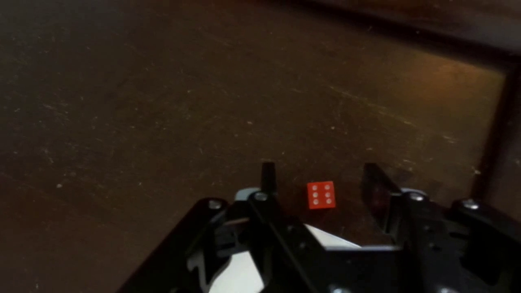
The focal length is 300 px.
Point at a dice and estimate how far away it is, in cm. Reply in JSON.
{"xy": [320, 189], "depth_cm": 17.1}
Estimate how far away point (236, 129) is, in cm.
20.0
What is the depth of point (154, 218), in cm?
19.8
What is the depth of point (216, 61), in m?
0.21
